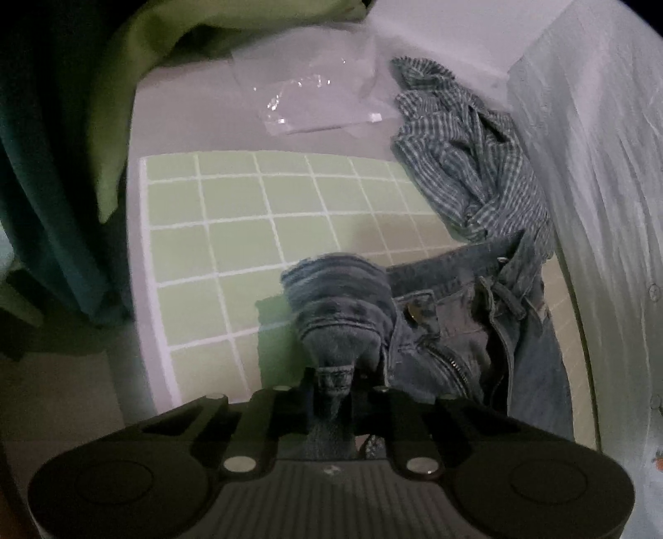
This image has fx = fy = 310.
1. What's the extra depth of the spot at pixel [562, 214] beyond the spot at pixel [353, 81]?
14.6 centimetres.
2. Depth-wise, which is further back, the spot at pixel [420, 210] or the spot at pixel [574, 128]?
The spot at pixel [574, 128].
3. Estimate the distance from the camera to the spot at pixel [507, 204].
33.9 centimetres.
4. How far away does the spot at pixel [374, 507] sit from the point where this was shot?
4.7 centimetres.
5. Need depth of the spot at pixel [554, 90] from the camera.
40.1 centimetres.
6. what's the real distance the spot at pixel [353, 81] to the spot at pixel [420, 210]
18.1 centimetres.
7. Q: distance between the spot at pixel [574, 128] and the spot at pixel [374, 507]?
64.7 centimetres.
